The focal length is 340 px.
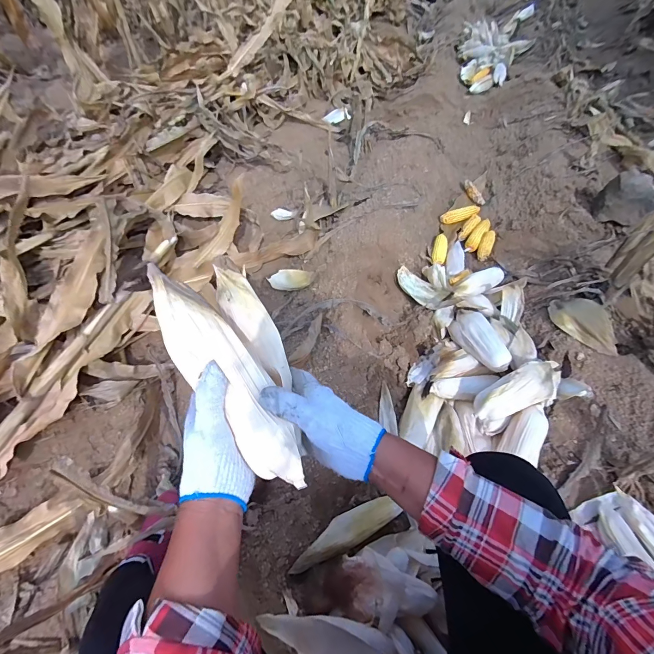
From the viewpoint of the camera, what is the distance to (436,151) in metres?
1.569

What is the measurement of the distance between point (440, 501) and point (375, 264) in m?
0.845

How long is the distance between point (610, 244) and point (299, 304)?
1034 millimetres

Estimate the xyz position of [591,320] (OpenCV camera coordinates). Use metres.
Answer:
(0.677, -0.016, 0.881)

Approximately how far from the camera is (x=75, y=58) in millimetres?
1483

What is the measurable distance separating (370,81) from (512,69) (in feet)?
2.918

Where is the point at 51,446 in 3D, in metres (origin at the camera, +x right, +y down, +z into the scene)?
(-0.641, 0.279, 0.799)

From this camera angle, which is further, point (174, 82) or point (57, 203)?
point (174, 82)

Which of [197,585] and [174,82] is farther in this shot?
[174,82]

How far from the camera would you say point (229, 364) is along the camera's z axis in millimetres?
337

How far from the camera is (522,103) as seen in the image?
5.833ft

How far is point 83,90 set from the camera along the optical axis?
1.520 m

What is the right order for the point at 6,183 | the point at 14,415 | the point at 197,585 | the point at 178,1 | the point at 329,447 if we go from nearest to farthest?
1. the point at 197,585
2. the point at 329,447
3. the point at 14,415
4. the point at 6,183
5. the point at 178,1

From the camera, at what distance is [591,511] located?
675 mm

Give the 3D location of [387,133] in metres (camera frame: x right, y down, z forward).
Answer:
(0.285, -0.910, 1.614)

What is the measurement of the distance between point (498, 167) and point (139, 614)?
6.046 ft

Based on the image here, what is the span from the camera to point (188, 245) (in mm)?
1140

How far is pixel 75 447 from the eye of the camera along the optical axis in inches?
32.18

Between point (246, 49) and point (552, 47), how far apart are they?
1826 mm

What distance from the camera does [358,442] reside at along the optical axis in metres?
0.329

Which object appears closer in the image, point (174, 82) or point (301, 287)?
point (301, 287)

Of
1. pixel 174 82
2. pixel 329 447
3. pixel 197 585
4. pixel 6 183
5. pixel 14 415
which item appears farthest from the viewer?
pixel 174 82

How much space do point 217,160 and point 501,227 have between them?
1239 millimetres
